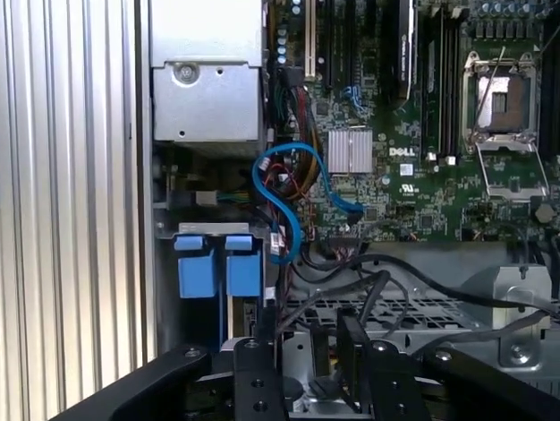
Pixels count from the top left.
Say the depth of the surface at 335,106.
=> 35.8 centimeters.
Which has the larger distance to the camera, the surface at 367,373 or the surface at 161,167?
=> The surface at 161,167.
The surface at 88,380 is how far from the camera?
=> 37.9 centimeters.
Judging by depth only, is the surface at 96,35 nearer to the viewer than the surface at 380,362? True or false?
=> False.
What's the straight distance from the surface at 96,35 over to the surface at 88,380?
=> 36.9 centimeters.
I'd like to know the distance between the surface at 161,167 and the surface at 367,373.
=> 18.6 centimeters.
